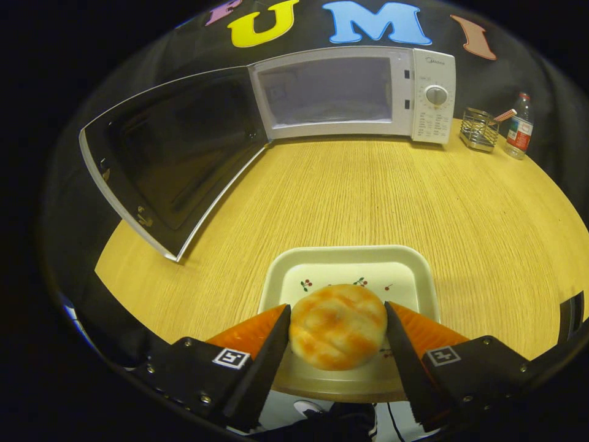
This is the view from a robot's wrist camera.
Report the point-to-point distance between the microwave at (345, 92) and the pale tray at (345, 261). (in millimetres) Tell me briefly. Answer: Somewhere around 366 millimeters.
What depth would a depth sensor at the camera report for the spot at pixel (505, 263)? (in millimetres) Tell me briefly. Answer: 130 millimeters or so.
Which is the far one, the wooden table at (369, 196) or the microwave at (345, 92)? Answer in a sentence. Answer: The microwave is the farther one.
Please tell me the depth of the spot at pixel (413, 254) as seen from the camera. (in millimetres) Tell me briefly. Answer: Estimated at 163 millimeters.
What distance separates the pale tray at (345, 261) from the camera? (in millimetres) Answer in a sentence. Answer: I'd say 195 millimeters.
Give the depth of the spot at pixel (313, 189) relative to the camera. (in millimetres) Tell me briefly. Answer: Looks like 298 millimeters.
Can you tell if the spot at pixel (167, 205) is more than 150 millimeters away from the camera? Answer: Yes.
